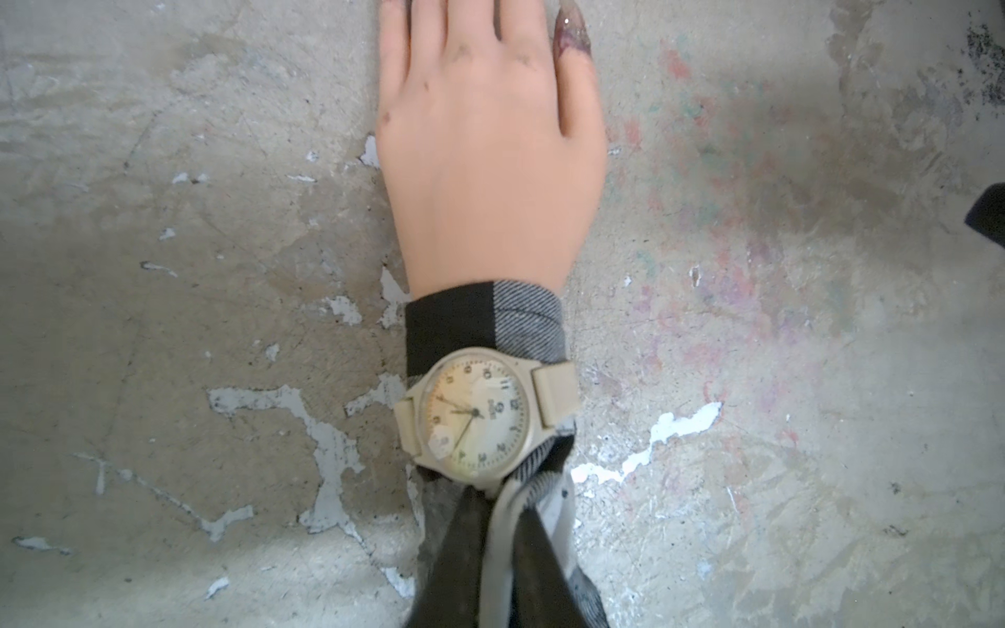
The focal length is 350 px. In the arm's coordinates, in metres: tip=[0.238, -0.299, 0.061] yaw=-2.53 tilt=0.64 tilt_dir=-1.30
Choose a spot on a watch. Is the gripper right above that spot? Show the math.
Watch: at (472, 416)
Going straight down, the gripper lands at: (498, 508)
Offset right in the picture ≈ -0.008 m
Offset up in the picture ≈ 0.024 m
Picture right, in the arm's axes = (cos(yaw), sin(yaw)) = (cos(-2.53), sin(-2.53)) = (-0.819, -0.574)
Picture up, in the arm's axes = (-sin(yaw), cos(yaw)) = (0.574, -0.819)
Move = offset right × picture right + offset up × picture up = -0.008 × (-0.819, -0.574) + 0.024 × (0.574, -0.819) = (0.020, -0.015) m
Target = tip + move = (0.238, -0.299) + (0.020, -0.015) = (0.258, -0.314) m
Length of the move = √(0.020² + (-0.015)²) = 0.025 m
Lined up (within 0.02 m)? 0.025 ≥ 0.02, so no
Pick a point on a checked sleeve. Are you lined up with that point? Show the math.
Checked sleeve: at (478, 321)
Going straight down, the gripper lands at: (498, 508)
Offset right in the picture ≈ -0.005 m
Offset up in the picture ≈ 0.047 m
Picture right, in the arm's axes = (cos(yaw), sin(yaw)) = (cos(-2.53), sin(-2.53)) = (-0.819, -0.574)
Picture up, in the arm's axes = (-sin(yaw), cos(yaw)) = (0.574, -0.819)
Move = offset right × picture right + offset up × picture up = -0.005 × (-0.819, -0.574) + 0.047 × (0.574, -0.819) = (0.031, -0.036) m
Target = tip + move = (0.238, -0.299) + (0.031, -0.036) = (0.269, -0.335) m
Length of the move = √(0.031² + (-0.036)²) = 0.048 m
Lined up (within 0.02 m)? 0.048 ≥ 0.02, so no
